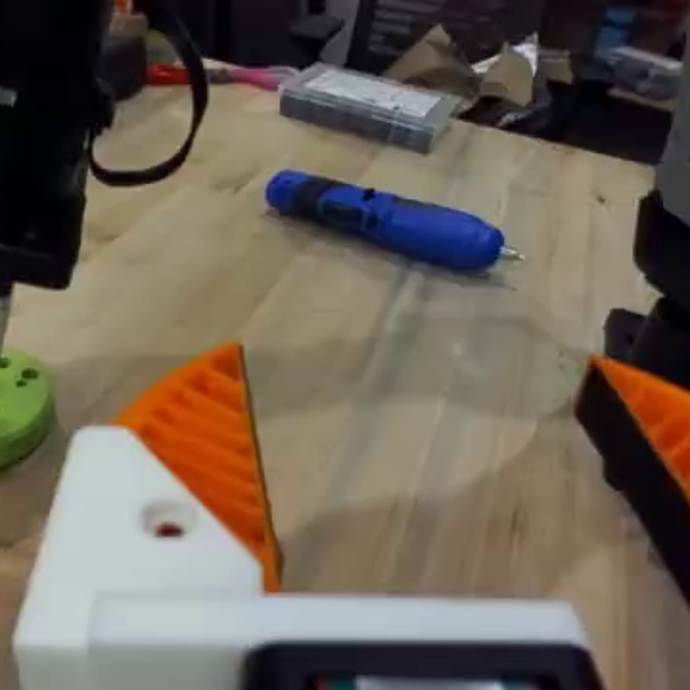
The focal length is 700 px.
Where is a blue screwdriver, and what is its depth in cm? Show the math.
Position in the image: (386, 217)
Endpoints: (265, 192), (505, 252)
Size in the image = √((505 - 265)² + (252 - 192)²) = 247 px
Real size ≈ 20.7 cm
Distance from the camera = focal length × real size / size in the image = 700 × 20.7 / 247 = 58.7 cm
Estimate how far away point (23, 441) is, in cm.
36.3
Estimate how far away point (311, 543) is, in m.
0.348
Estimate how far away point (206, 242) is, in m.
0.573
